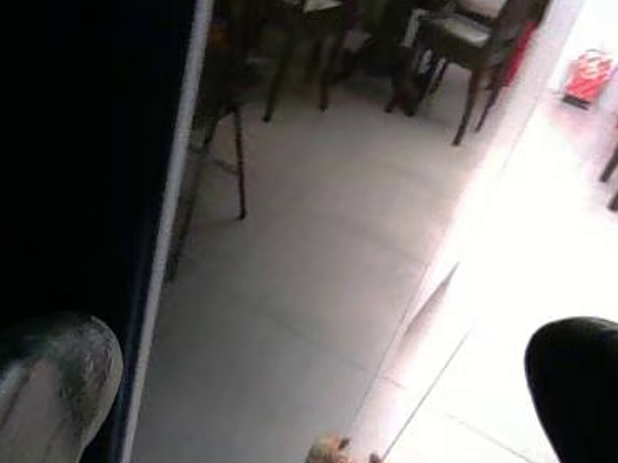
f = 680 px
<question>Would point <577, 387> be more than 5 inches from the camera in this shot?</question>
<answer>nope</answer>
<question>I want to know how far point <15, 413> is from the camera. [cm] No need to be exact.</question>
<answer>I'd say 7 centimeters.</answer>
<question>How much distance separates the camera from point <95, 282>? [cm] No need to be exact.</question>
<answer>Close to 13 centimeters.</answer>
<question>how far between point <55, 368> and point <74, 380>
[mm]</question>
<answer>roughly 6 millimeters</answer>
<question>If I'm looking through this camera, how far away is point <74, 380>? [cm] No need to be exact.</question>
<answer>8 centimeters or so.</answer>
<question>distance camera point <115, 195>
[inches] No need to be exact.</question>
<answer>Looks like 5 inches.</answer>
